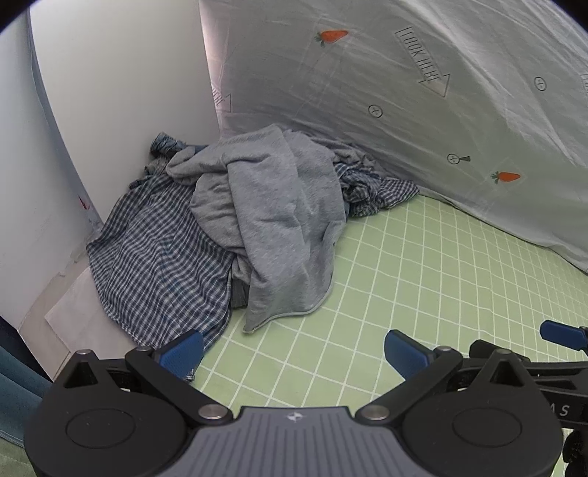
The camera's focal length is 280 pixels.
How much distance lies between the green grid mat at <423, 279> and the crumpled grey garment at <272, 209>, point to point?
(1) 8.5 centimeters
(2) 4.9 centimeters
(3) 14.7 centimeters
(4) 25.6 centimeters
4
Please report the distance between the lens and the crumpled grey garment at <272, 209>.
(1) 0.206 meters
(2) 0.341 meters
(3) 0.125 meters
2
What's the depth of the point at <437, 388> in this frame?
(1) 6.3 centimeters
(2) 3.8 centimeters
1
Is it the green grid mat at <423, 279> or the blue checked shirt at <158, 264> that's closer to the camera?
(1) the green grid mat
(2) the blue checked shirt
2
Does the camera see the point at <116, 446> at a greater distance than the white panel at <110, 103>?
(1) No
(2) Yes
1
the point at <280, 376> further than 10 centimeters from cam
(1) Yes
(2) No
1
